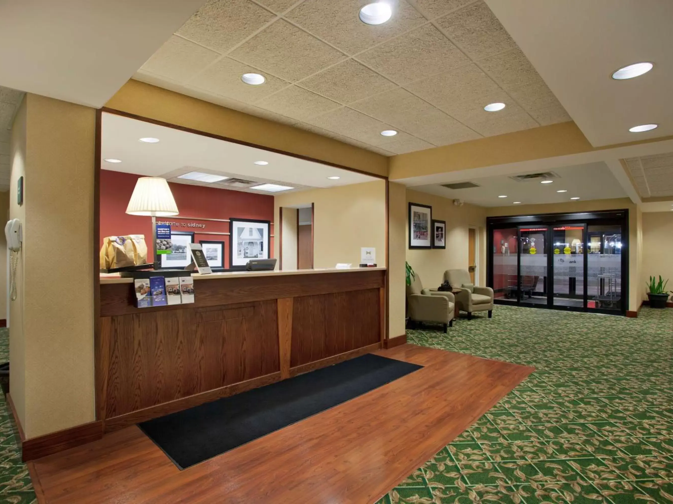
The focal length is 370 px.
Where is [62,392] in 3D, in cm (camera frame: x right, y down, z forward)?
(-191, 98, 266)

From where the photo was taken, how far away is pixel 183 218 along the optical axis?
6.44m

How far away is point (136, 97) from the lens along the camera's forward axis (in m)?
3.02

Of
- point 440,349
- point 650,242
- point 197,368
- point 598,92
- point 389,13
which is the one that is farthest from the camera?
point 650,242

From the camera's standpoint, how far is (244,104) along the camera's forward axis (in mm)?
3540

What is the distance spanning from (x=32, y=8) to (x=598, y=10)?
2476mm

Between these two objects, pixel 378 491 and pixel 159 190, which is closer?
pixel 378 491

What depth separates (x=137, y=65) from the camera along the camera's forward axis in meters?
2.11

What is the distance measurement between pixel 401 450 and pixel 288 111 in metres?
3.14

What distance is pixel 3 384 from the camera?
11.2 feet

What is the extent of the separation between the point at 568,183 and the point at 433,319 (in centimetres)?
359

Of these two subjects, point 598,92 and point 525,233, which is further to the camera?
point 525,233

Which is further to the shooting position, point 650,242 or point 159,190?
point 650,242

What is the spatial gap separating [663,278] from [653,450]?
31.7 ft

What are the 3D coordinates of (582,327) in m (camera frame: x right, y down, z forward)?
(4.65, 1.43, 6.90)

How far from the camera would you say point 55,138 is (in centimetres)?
262

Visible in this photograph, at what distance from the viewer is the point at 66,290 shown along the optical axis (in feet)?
8.76

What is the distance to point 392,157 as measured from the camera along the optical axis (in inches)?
213

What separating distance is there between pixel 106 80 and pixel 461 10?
2133mm

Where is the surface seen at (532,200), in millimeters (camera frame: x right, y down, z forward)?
(4846, -1266, 9057)

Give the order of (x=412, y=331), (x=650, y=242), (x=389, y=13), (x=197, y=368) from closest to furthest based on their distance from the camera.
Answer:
(x=389, y=13) → (x=197, y=368) → (x=412, y=331) → (x=650, y=242)

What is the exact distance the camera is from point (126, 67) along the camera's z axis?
6.99 ft

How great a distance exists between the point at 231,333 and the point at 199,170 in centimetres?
265
